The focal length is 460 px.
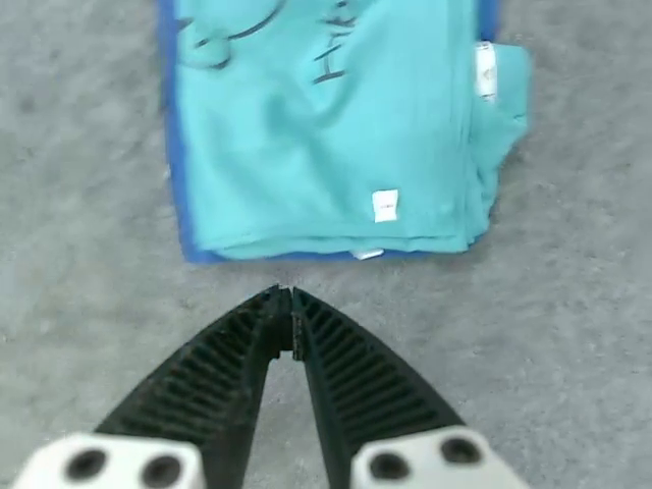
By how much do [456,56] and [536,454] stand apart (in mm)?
278

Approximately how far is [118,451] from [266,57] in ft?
0.68

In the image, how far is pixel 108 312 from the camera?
0.890ft

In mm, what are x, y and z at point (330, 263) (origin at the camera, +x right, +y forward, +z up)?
(6, 288, -15)

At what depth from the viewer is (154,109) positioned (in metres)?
0.26

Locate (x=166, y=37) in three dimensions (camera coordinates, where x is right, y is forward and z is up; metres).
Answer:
(-0.082, 0.245, 0.107)

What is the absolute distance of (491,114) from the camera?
0.25 metres

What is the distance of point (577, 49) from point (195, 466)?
1.056ft

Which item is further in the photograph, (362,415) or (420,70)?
(420,70)

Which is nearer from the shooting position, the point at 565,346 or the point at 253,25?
the point at 253,25

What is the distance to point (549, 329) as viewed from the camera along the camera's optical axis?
0.32 metres

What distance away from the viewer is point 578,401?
32.9 centimetres

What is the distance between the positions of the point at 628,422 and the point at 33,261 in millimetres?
413

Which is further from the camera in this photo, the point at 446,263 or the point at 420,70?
the point at 446,263

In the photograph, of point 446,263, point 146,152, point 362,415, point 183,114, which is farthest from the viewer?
point 446,263

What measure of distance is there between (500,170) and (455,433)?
246 millimetres

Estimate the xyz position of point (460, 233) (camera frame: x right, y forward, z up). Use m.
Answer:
(0.079, 0.261, 0.003)

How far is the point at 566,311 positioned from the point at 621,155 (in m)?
0.11

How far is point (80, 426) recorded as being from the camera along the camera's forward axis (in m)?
0.28

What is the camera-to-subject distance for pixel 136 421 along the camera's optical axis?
3.33 inches

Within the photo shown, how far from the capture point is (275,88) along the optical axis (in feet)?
0.78

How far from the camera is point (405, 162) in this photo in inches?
9.80

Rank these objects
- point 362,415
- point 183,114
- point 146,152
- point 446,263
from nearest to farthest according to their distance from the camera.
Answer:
1. point 362,415
2. point 183,114
3. point 146,152
4. point 446,263
